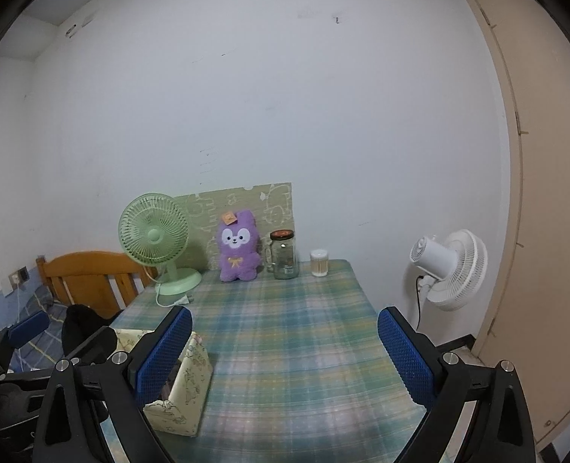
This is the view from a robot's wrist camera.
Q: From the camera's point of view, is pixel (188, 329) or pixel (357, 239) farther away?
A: Pixel (357, 239)
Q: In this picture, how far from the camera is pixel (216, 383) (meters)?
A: 0.334 m
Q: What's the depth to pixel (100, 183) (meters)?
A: 0.717 m
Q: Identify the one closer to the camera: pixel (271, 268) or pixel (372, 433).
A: Pixel (372, 433)
